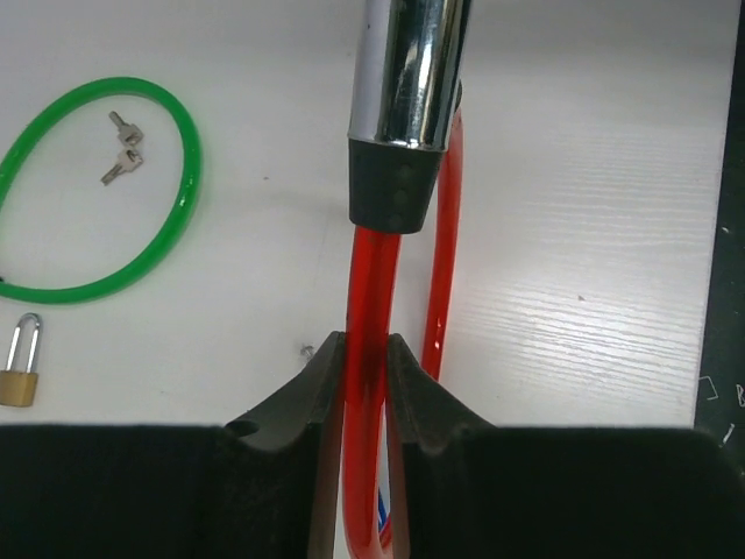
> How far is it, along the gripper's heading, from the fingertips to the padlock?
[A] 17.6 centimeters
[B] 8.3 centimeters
[B] 8.3 centimeters
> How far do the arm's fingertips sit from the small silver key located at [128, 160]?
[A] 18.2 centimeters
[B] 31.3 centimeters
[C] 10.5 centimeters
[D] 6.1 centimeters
[B] 31.3 centimeters
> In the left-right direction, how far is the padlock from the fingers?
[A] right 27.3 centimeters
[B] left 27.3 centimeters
[B] left 27.3 centimeters
